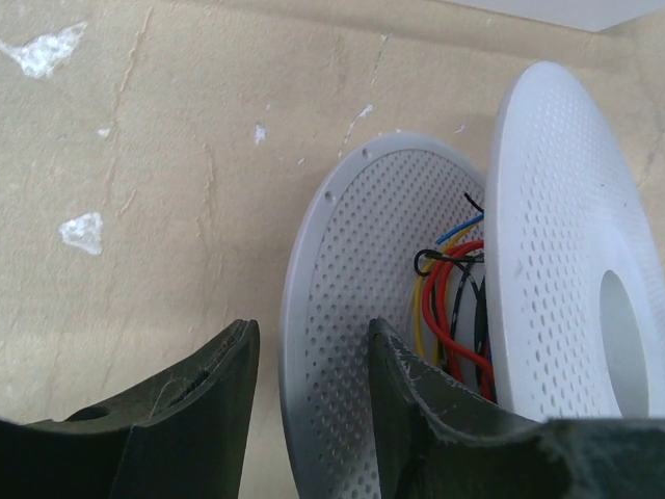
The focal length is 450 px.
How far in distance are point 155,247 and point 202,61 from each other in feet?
0.27

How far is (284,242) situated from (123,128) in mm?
84

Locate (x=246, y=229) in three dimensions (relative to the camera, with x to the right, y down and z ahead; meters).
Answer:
(-0.040, -0.009, 0.207)

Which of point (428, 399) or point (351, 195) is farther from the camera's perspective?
point (351, 195)

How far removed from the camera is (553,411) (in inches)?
4.12

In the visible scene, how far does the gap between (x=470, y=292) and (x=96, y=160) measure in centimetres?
16.0

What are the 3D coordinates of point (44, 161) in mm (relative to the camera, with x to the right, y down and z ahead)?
(-114, -35, 176)

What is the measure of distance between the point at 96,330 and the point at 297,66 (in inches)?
5.79

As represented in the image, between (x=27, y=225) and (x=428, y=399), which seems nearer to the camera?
(x=428, y=399)

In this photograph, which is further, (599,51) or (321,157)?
(599,51)

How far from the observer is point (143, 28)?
0.18 meters

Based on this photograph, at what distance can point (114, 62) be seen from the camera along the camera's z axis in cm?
18.1

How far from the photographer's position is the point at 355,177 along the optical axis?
0.16 metres

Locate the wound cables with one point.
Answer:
(449, 301)

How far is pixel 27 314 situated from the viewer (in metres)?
0.18

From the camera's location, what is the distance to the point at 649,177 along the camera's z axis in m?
0.29

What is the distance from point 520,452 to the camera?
0.124ft

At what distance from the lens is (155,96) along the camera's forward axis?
18.7 centimetres
